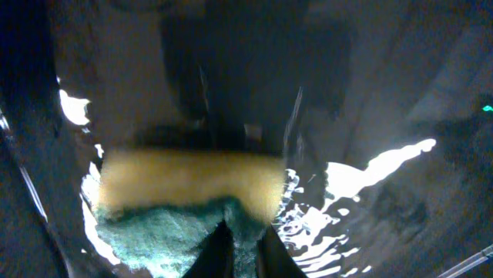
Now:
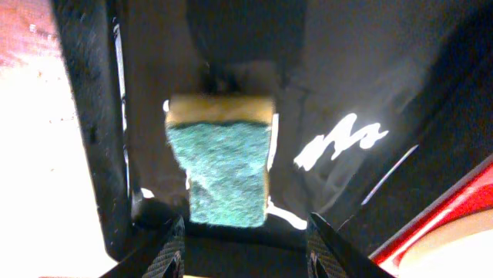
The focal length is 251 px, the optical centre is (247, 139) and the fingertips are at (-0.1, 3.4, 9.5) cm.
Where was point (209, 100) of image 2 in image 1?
[177, 158]
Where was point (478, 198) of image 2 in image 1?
out of view
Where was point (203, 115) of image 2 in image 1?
[161, 190]
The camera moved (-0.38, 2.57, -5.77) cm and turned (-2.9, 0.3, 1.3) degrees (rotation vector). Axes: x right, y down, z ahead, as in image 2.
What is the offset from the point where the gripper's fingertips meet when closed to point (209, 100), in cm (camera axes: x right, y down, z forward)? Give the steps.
Match in image 1: (177, 158)
Lens distortion: small
Without the rotation = (177, 158) rotated by (2.9, -0.3, -1.3) degrees = (176, 147)
Parallax in y = 147 - 100 = 47 px
Pixels from centre = 147 - 139 = 8 px
Depth = (focal length * move down - pixels from centre * move ahead) / parallax = (251 * 2.57 - 8 * (-5.77)) / 47 = (645.07 - (-46.16)) / 47 = 691.23 / 47 = 14.7 cm
Right of the camera = (x - centre x) * depth / focal length = (209 - 247) * 14.7 / 251 = -2.2 cm
Down from the camera = (y - centre y) * depth / focal length = (100 - 139) * 14.7 / 251 = -2.3 cm
From the fingertips = (right, down, depth) - fingertips = (-2.2, -2.3, 14.7) - (-0.1, 3.4, 9.5) = (-2.1, -5.7, 5.2) cm
Between the fingers? no
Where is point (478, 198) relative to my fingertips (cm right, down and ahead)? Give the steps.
Match in image 1: out of view, so can't triangulate
Depth ≈ 18.0 cm
Right of the camera ≈ 16.8 cm
Down from the camera ≈ 4.3 cm
From the fingertips = (right, down, depth) - fingertips = (16.8, 4.3, 18.0) - (-0.1, 3.4, 9.5) = (16.9, 0.9, 8.5) cm
Between the fingers? no
